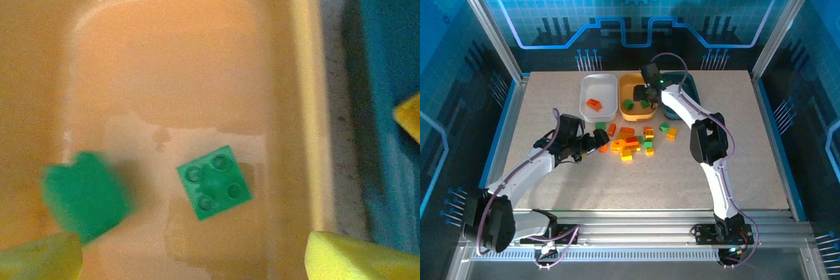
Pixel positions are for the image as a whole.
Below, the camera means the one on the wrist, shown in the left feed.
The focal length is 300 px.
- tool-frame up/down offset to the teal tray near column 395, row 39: Up by 1.8 in
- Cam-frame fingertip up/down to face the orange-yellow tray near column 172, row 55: Up
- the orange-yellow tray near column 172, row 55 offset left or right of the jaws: Left by 0.5 in
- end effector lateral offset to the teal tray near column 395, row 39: Right by 4.7 in
